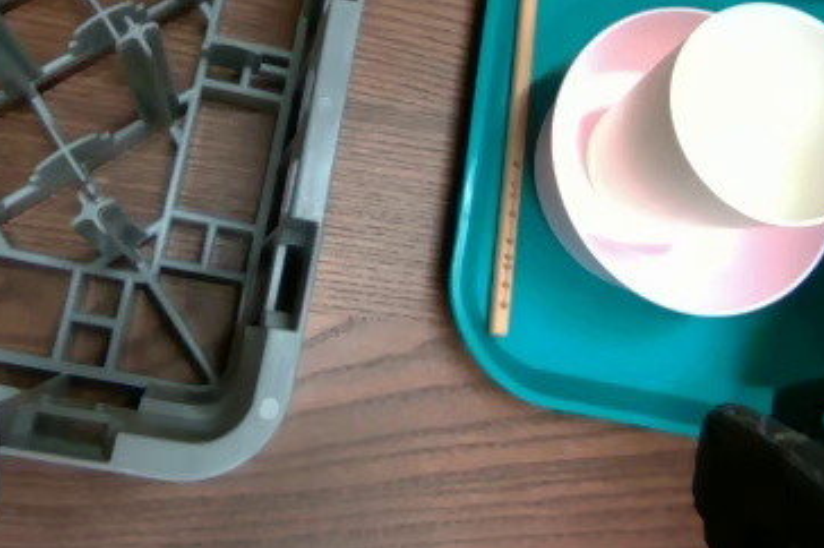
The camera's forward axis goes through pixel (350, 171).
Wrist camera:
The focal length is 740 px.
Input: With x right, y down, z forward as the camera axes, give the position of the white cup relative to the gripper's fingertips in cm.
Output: 12.6, -4.2, 14.0
